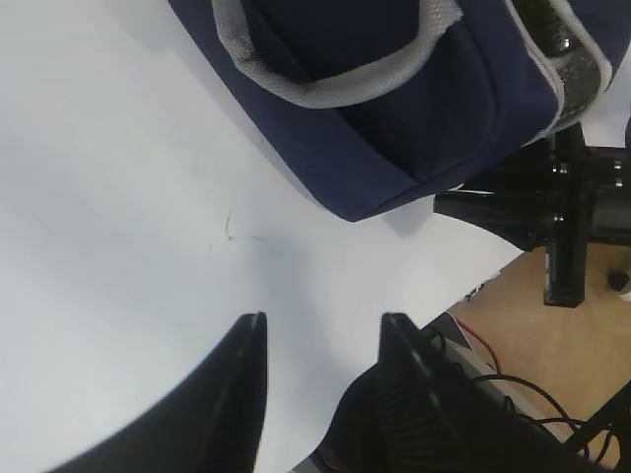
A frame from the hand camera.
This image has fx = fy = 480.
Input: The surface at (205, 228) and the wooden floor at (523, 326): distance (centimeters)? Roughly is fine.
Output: 121
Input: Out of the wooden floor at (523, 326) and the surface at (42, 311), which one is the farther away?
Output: wooden floor at (523, 326)
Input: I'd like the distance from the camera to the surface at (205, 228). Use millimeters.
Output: 361
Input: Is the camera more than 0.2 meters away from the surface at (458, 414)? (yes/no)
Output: no
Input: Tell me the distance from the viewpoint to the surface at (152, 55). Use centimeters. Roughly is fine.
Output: 36
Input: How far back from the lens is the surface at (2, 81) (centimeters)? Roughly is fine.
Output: 33
